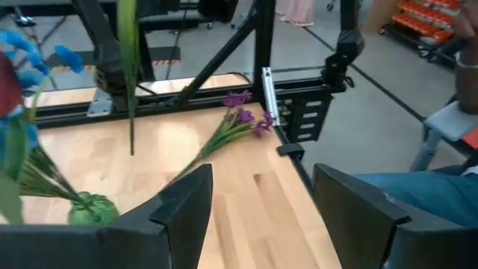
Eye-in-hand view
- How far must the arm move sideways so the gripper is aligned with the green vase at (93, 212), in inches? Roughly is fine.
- Around 9in to the left.
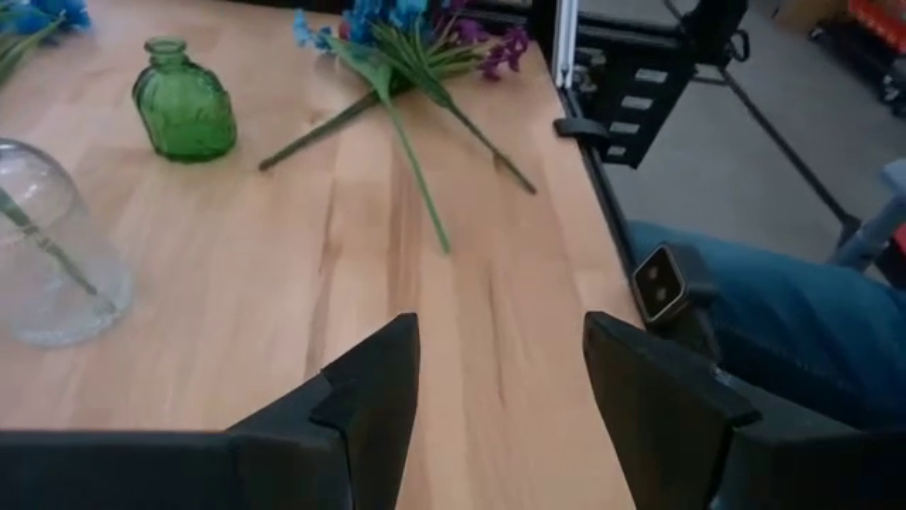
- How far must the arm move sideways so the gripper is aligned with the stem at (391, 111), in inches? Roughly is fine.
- Around 3in to the left.
